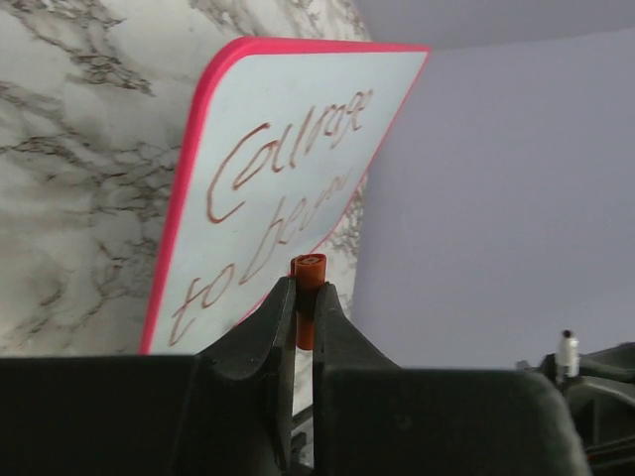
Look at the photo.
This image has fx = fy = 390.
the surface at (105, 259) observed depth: 30.5 cm
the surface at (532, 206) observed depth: 72.6 cm
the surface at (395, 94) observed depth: 44.4 cm
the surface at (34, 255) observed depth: 25.8 cm
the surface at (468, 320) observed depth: 75.6 cm
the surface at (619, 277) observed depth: 66.1 cm
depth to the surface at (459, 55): 80.1 cm
